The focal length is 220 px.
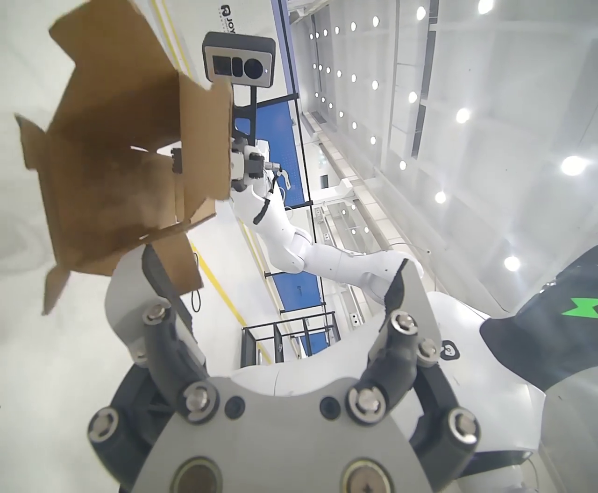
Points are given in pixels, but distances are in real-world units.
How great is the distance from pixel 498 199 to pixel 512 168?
0.501 meters

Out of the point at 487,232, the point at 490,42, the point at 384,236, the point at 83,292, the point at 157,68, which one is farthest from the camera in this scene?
the point at 384,236

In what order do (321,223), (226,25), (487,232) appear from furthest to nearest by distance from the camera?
(321,223), (487,232), (226,25)

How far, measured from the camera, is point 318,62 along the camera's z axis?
6295 mm

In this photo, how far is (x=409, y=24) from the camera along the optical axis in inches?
144.59

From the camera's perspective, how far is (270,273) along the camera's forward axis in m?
4.572

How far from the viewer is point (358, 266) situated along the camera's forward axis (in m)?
0.575

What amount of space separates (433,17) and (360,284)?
5.183m

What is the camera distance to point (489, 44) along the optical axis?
2.638 metres

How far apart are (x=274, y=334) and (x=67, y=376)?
2.551m

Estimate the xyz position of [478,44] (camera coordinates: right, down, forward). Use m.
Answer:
(2.712, -2.901, 2.775)

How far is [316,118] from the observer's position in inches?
282.36

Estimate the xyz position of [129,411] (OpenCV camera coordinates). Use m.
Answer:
(-0.045, 0.047, 0.061)

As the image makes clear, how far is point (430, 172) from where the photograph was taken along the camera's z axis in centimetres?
428.5

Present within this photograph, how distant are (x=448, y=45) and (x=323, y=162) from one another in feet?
12.774

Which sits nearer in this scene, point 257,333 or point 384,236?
point 257,333

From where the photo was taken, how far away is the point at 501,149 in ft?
9.866

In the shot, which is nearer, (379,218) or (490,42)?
(490,42)

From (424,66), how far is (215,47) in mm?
5376

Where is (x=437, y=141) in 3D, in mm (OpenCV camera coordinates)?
(2812, -2039, 4004)

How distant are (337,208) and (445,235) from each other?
2961 millimetres

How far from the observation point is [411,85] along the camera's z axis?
4.130m

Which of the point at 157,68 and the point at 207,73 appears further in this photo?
the point at 207,73
